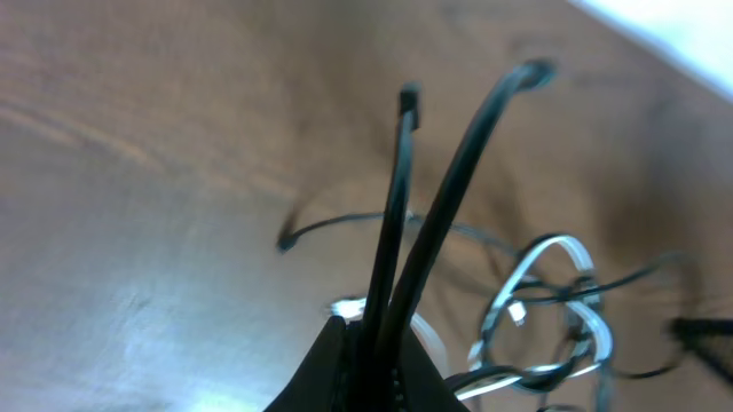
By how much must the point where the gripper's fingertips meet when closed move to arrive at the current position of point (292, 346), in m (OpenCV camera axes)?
(-0.068, 0.092, 0.239)

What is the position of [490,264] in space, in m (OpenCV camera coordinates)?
(0.133, 0.064, 0.406)

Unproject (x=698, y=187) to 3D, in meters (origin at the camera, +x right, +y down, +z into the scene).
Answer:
(0.470, -0.028, 0.526)

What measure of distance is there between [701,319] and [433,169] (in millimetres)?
273

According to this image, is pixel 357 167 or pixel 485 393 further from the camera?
pixel 485 393

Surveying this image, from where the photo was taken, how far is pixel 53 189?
10.96 inches

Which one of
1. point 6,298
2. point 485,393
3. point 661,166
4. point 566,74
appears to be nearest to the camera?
point 6,298

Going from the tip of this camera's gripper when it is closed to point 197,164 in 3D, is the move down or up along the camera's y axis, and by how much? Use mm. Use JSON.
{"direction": "up", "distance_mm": 69}

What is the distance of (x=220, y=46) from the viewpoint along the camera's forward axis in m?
0.320

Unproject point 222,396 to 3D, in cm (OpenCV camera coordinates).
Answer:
(-12.5, 16.2, 31.5)

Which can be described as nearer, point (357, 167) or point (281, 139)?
point (281, 139)

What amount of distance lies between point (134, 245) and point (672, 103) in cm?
67.2

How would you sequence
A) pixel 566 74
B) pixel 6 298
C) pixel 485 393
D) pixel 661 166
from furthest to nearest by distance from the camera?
1. pixel 661 166
2. pixel 566 74
3. pixel 485 393
4. pixel 6 298

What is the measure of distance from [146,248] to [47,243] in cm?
6.6

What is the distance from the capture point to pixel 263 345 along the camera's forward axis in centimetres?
32.7

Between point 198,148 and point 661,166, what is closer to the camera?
point 198,148

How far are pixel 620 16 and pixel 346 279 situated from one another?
0.484 m

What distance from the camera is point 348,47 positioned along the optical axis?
358 millimetres

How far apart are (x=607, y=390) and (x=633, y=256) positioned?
17.3 centimetres

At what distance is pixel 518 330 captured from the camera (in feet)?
1.368

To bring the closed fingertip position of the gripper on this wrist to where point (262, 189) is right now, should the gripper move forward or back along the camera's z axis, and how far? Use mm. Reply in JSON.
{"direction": "forward", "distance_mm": 234}

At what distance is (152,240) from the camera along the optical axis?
30.0 cm

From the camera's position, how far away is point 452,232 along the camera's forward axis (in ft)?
1.288

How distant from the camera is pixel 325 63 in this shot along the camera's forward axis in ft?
1.149

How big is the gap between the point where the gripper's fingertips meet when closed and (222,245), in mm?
254

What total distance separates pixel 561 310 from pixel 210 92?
44.3cm

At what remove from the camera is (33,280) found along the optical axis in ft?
0.897
